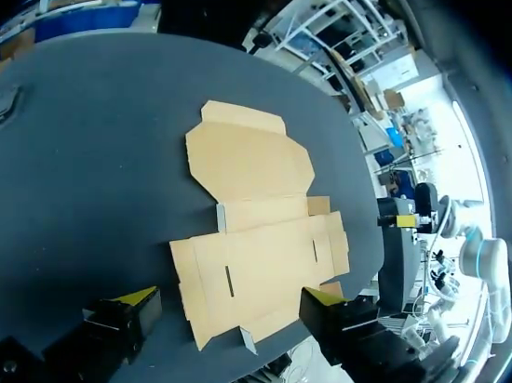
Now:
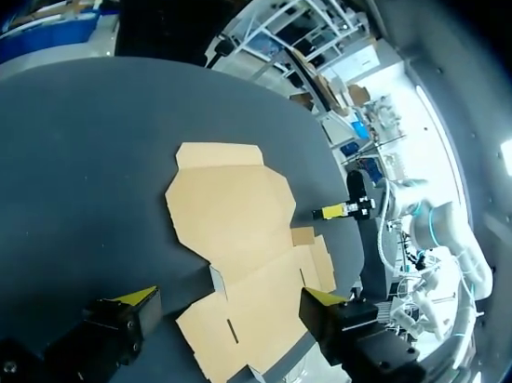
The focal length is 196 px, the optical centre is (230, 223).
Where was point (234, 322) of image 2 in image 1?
[232, 271]
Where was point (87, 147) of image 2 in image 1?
[123, 93]
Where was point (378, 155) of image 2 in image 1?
[412, 169]
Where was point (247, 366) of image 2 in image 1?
[238, 328]
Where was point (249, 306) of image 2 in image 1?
[252, 260]
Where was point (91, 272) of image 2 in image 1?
[103, 188]
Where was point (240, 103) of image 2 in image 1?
[269, 81]
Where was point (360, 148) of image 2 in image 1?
[395, 159]
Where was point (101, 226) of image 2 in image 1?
[122, 151]
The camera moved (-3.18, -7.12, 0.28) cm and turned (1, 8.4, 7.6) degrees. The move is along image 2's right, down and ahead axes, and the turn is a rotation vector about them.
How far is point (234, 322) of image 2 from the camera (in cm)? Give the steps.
Same point in image 1: (232, 271)
Lens distortion: too large to triangulate
Estimated depth ≈ 26.0 cm
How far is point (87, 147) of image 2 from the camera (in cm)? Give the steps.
Same point in image 1: (123, 93)
Lens distortion: too large to triangulate
Estimated depth ≈ 19.0 cm
